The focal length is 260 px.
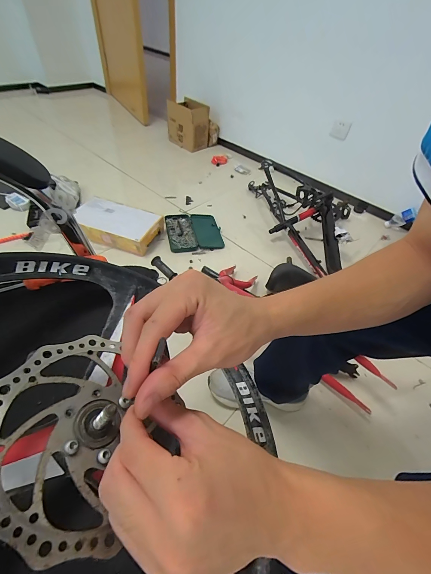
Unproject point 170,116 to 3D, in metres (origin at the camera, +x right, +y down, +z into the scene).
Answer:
(-0.290, -1.102, 1.709)

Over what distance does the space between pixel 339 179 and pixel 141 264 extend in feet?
4.173

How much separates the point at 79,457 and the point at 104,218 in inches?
42.33

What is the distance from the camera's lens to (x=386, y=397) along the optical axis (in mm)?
832

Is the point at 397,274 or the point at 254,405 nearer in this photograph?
the point at 397,274

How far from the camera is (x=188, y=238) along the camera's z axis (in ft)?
3.921

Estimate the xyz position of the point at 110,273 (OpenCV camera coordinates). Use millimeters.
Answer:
(-141, -18, 353)

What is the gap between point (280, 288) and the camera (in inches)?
38.84

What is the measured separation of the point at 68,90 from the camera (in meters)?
2.111

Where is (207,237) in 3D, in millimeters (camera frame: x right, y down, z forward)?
(-39, -230, 1218)

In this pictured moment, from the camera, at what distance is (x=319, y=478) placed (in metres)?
0.171

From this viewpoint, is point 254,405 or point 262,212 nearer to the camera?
point 254,405

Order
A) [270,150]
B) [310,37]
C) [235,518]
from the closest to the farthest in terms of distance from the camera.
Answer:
[235,518] → [310,37] → [270,150]

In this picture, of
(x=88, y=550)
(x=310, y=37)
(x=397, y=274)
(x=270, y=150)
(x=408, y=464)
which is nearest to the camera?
(x=88, y=550)

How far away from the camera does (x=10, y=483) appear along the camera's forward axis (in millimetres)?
186

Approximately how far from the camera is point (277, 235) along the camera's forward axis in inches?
52.33

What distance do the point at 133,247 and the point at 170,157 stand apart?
35.85 inches

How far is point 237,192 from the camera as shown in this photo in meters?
1.520

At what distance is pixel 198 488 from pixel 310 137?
6.544 feet

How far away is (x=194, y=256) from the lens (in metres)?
1.135

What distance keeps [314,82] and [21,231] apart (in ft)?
5.668

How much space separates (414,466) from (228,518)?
2.785ft

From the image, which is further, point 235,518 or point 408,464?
point 408,464
